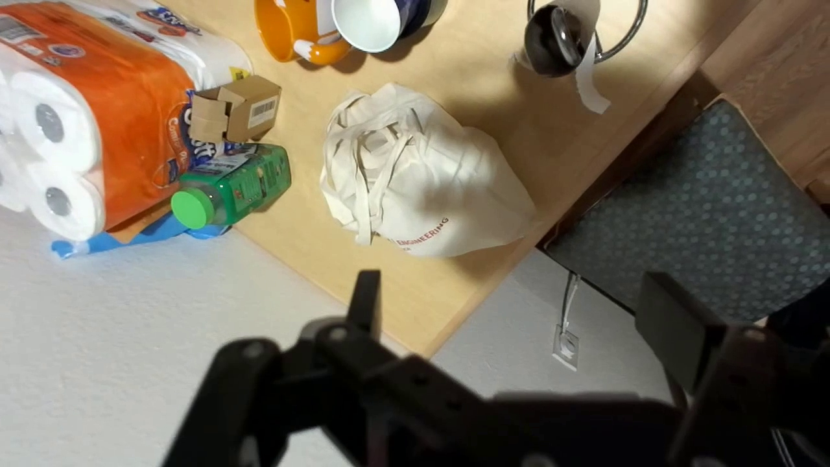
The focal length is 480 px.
[request] To put a marker next to the paper-roll pack at pixel (99, 78) on the side farthest from the green bottle at pixel (240, 180), should it go on the right or left of the paper-roll pack at pixel (99, 78) in the photo? Return JSON.
[reply] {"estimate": "left"}
[request] When pixel columns are numbered from the left, which object has the smaller column index, the green bottle at pixel (240, 180) or the paper-roll pack at pixel (99, 78)? Return JSON.
[reply] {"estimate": "the paper-roll pack"}
